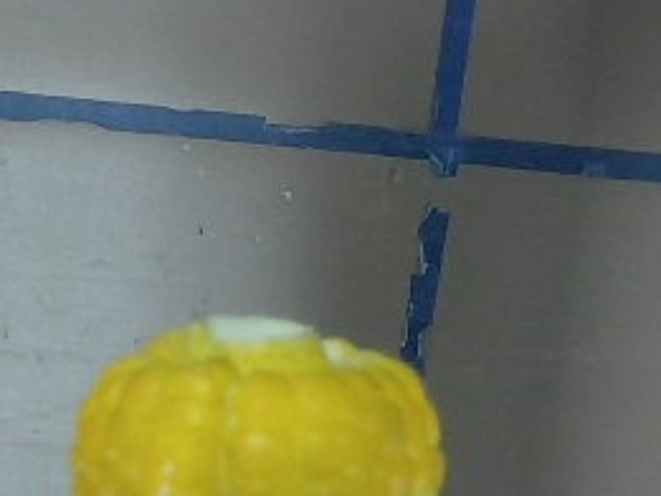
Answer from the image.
**For pixel x=598, y=385 and pixel x=196, y=421, which is farther from the camera?**
Pixel x=598, y=385

**I want to know how far pixel x=39, y=370 is from the camera.**
434 mm

**Pixel x=56, y=380 is how far from the camera?**
436 mm

**Work out how far pixel x=598, y=385 is from pixel x=350, y=198.**
117 mm

**If I'm looking through this camera, how far away is pixel x=350, y=198?**
429 mm

**Say the depth of pixel x=505, y=13.**
418 mm

